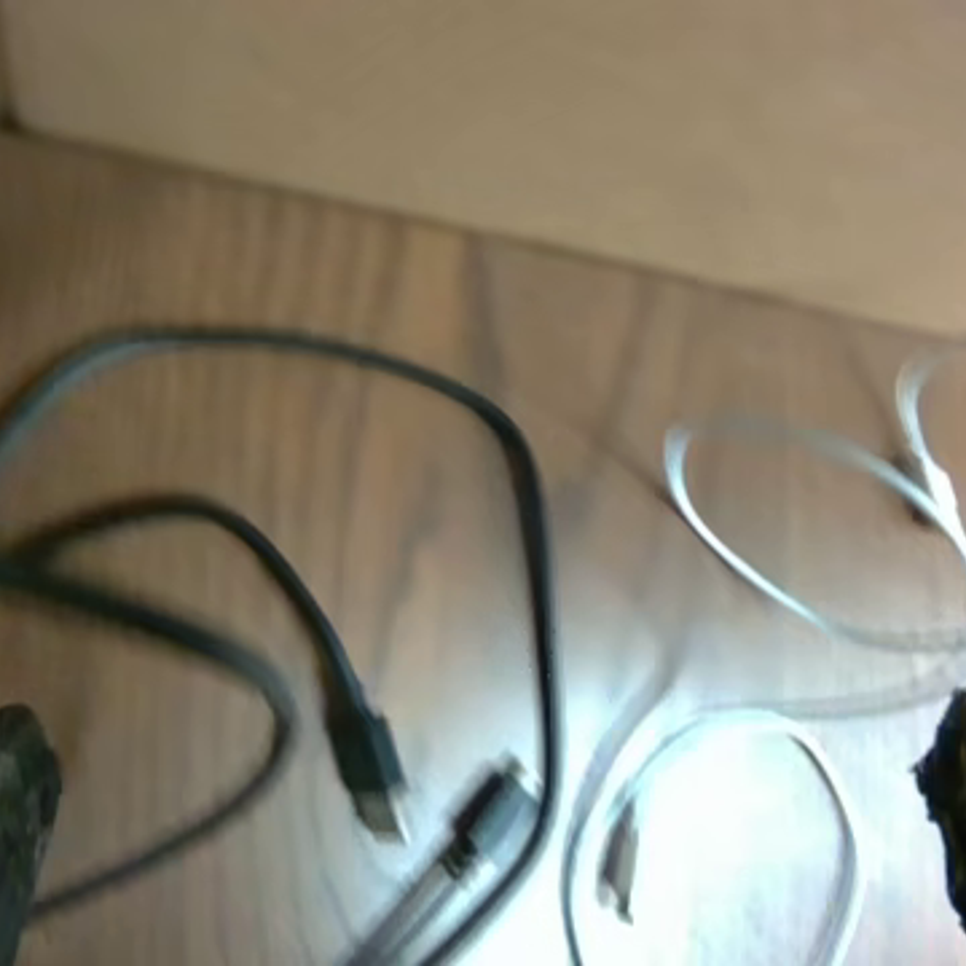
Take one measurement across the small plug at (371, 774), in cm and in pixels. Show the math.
Actual size ≈ 3.8 cm
Edge pixels: (350, 710), (394, 840)
Size in the image = √((394 − 350)² + (840 − 710)²) = 137 px
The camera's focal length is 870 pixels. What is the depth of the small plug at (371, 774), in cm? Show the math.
Depth = focal length × actual size ÷ size in the image = 870 × 3.8 ÷ 137 = 24.1 cm
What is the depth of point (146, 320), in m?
0.219
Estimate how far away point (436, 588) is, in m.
0.246
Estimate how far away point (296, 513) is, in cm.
23.1
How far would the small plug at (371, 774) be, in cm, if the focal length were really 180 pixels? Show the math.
Depth = focal length × actual size ÷ size in the image = 180 × 3.8 ÷ 137 = 5.0 cm
